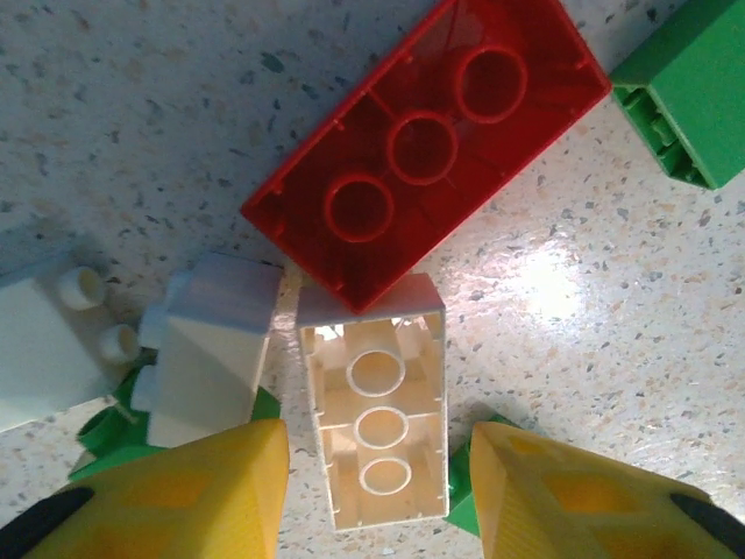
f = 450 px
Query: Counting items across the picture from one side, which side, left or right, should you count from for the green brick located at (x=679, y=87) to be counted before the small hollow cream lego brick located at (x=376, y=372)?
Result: Right.
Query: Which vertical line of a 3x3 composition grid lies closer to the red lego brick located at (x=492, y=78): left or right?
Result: Right.
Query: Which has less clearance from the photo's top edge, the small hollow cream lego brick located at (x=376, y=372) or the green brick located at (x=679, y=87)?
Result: The green brick.
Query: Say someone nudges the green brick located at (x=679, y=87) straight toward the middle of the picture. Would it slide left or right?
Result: Left.
